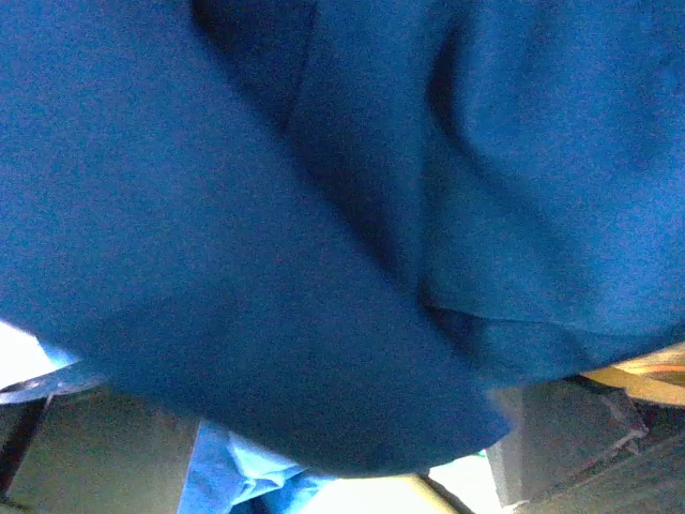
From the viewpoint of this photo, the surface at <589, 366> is eight centimetres away.
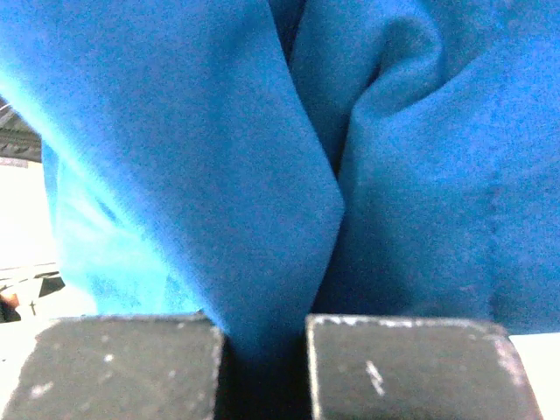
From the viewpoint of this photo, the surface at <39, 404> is three centimetres away.
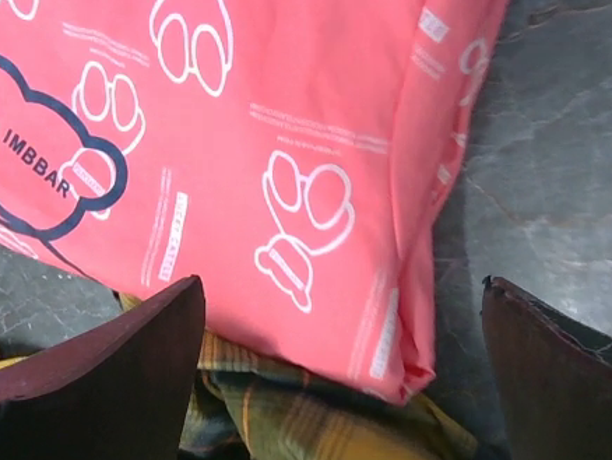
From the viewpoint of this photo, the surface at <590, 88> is nineteen centimetres away.
